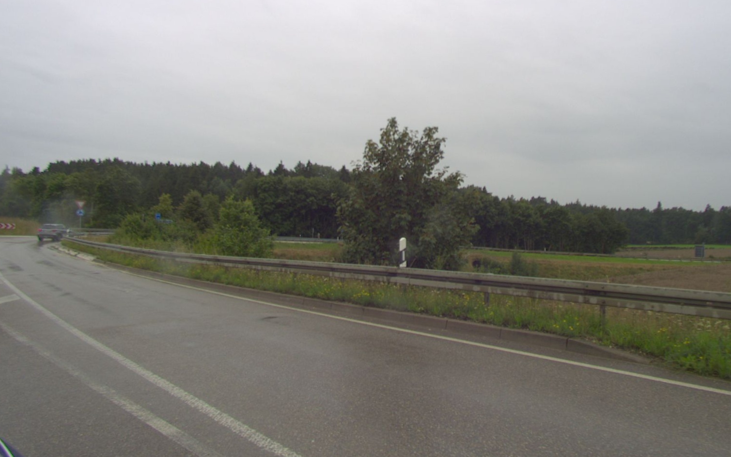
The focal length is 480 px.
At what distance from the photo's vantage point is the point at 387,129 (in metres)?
14.0

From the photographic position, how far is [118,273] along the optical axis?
65.1 ft

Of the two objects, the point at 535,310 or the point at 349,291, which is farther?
the point at 535,310

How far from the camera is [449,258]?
14.2 meters

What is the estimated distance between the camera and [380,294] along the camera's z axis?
965 centimetres

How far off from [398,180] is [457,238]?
252 cm

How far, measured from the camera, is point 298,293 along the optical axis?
11150 mm

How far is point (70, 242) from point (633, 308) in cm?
4100

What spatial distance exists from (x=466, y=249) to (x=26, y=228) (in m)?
60.6

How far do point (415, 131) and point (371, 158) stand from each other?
1749 mm

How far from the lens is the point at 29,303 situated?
413 inches

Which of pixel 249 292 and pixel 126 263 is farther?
pixel 126 263

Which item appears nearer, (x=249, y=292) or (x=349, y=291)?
(x=349, y=291)

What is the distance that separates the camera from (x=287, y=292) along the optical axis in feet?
37.2

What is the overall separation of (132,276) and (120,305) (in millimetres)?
8423

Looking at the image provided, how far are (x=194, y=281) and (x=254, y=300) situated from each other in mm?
4527

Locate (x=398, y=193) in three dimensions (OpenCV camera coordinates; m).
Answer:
(1.05, -1.05, 14.77)

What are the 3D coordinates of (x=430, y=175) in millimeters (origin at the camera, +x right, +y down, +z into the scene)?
(2278, -1803, 16688)

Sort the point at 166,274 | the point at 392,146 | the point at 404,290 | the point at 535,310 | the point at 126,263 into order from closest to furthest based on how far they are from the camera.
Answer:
the point at 404,290 < the point at 535,310 < the point at 392,146 < the point at 166,274 < the point at 126,263

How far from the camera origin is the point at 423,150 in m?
15.1

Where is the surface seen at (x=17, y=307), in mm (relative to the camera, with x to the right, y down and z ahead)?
(-6759, 1505, 9941)

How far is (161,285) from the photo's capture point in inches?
582

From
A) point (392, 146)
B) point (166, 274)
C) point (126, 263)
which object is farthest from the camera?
point (126, 263)
